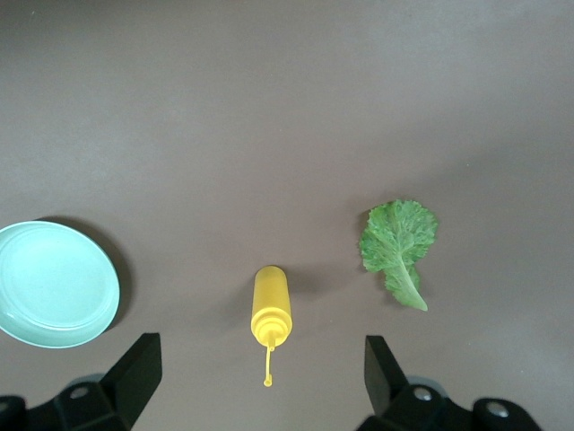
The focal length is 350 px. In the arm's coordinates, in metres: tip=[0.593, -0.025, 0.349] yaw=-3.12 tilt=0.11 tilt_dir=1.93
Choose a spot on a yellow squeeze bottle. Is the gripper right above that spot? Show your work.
Yellow squeeze bottle: at (272, 323)
Spot straight below the gripper: (270, 206)
Gap right in the image ≈ 0.001 m
Gap up in the image ≈ -0.106 m
Image right, in the arm's axes = (cos(yaw), sin(yaw)) = (cos(-3.12), sin(-3.12)) = (-1.000, -0.022)
Image up, in the arm's axes = (-sin(yaw), cos(yaw)) = (0.022, -1.000)
Move = gap right × image right + gap up × image up = 0.001 × (-1.000, -0.022) + (-0.106) × (0.022, -1.000) = (-0.003, 0.106) m
Target = tip + move = (0.593, -0.025) + (-0.003, 0.106) = (0.590, 0.081) m
Distance to move = √((-0.003)² + 0.106²) = 0.106 m
Lined up (within 0.02 m)? 0.106 ≥ 0.02, so no
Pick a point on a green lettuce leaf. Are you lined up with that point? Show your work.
Green lettuce leaf: at (397, 237)
Spot straight below the gripper: (270, 206)
Gap right in the image ≈ 0.183 m
Gap up in the image ≈ -0.046 m
Image right, in the arm's axes = (cos(yaw), sin(yaw)) = (cos(-3.12), sin(-3.12)) = (-1.000, -0.022)
Image up, in the arm's axes = (-sin(yaw), cos(yaw)) = (0.022, -1.000)
Move = gap right × image right + gap up × image up = 0.183 × (-1.000, -0.022) + (-0.046) × (0.022, -1.000) = (-0.184, 0.042) m
Target = tip + move = (0.593, -0.025) + (-0.184, 0.042) = (0.409, 0.017) m
Distance to move = √((-0.184)² + 0.042²) = 0.189 m
Lined up (within 0.02 m)? 0.189 ≥ 0.02, so no
